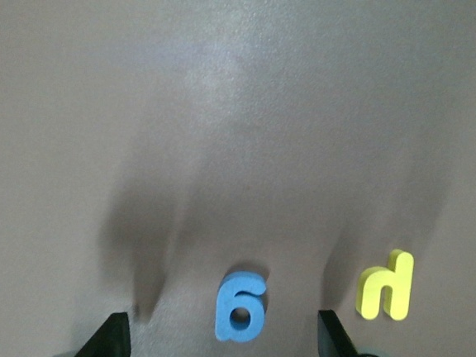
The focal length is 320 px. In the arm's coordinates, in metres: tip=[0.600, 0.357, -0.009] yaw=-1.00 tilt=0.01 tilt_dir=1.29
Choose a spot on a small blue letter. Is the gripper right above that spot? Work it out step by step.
Small blue letter: at (240, 289)
Where the gripper would land: (224, 316)
Gap right in the image ≈ 0.010 m
Gap up in the image ≈ 0.019 m
Image right, in the arm's axes = (cos(yaw), sin(yaw)) = (cos(-1.00), sin(-1.00)) = (0.540, -0.841)
Image up, in the arm's axes = (-sin(yaw), cos(yaw)) = (0.841, 0.540)
Move = gap right × image right + gap up × image up = 0.010 × (0.540, -0.841) + 0.019 × (0.841, 0.540) = (0.021, 0.002) m
Target = tip + move = (0.600, 0.357) + (0.021, 0.002) = (0.621, 0.359) m
Distance to move = √(0.021² + 0.002²) = 0.021 m
Lined up (within 0.02 m)? 0.021 ≥ 0.02, so no
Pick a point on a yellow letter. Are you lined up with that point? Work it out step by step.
Yellow letter: at (397, 277)
Where the gripper would land: (224, 316)
Gap right in the image ≈ 0.084 m
Gap up in the image ≈ 0.023 m
Image right, in the arm's axes = (cos(yaw), sin(yaw)) = (cos(-1.00), sin(-1.00)) = (0.540, -0.841)
Image up, in the arm's axes = (-sin(yaw), cos(yaw)) = (0.841, 0.540)
Move = gap right × image right + gap up × image up = 0.084 × (0.540, -0.841) + 0.023 × (0.841, 0.540) = (0.065, -0.058) m
Target = tip + move = (0.600, 0.357) + (0.065, -0.058) = (0.665, 0.299) m
Distance to move = √(0.065² + (-0.058)²) = 0.087 m
Lined up (within 0.02 m)? 0.087 ≥ 0.02, so no
